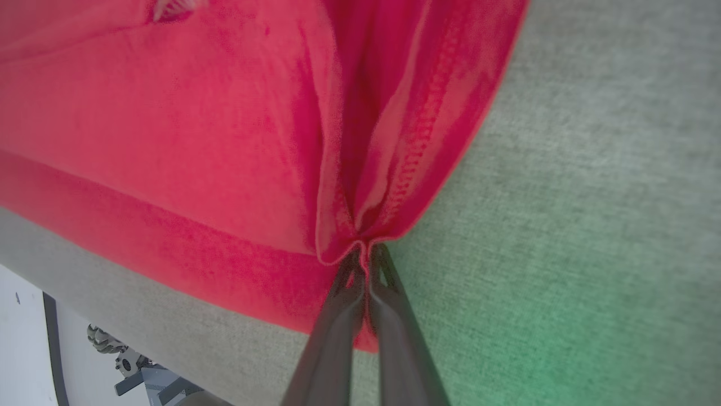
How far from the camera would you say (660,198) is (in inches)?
2.31

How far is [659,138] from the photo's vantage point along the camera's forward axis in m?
0.057

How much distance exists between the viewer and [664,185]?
0.189 ft

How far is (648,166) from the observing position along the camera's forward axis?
0.192 feet

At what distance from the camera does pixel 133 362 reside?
46.1 centimetres

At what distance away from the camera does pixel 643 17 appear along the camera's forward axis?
0.177ft

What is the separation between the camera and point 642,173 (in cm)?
5.9
